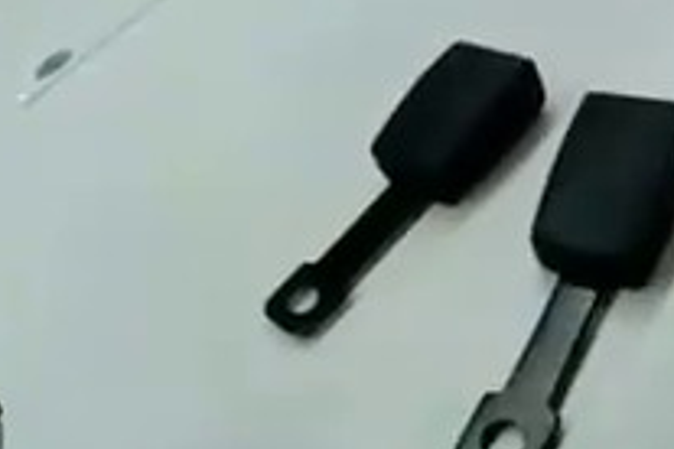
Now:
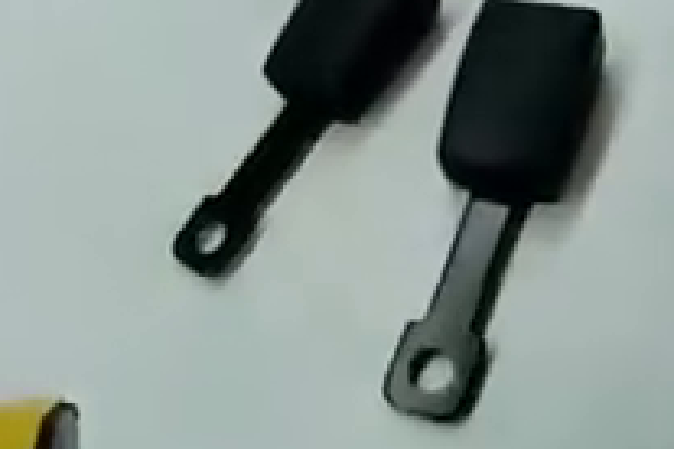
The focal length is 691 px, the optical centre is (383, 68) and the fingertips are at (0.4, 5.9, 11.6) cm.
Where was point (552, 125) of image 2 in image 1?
[644, 214]
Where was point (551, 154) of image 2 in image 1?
[642, 242]
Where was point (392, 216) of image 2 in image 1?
[482, 293]
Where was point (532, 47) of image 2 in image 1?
[629, 139]
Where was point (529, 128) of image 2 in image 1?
[621, 216]
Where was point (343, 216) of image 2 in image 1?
[436, 290]
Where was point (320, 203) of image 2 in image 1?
[415, 277]
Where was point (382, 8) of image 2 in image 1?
[489, 98]
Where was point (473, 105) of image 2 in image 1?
[569, 193]
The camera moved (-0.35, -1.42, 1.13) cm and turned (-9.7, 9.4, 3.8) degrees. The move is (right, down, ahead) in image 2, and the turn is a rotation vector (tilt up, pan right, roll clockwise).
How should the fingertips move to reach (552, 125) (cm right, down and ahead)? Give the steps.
Match in image 1: (644, 214)
Lens distortion: too large to triangulate
Depth ≈ 23.1 cm
Right of the camera ≈ 5.8 cm
Down from the camera ≈ 1.9 cm
From the fingertips = (right, down, depth) − fingertips = (5.8, 1.9, 23.1) − (0.4, 5.9, 11.6) = (5.4, -4.0, 11.5) cm
If I closed now, would that point be between the fingertips? no
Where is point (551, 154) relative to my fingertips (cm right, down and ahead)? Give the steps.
Match in image 1: (642, 242)
Lens distortion: too large to triangulate
Depth ≈ 22.8 cm
Right of the camera ≈ 5.7 cm
Down from the camera ≈ 2.9 cm
From the fingertips = (right, down, depth) − fingertips = (5.7, 2.9, 22.8) − (0.4, 5.9, 11.6) = (5.3, -3.0, 11.2) cm
If I closed now, would that point be between the fingertips? no
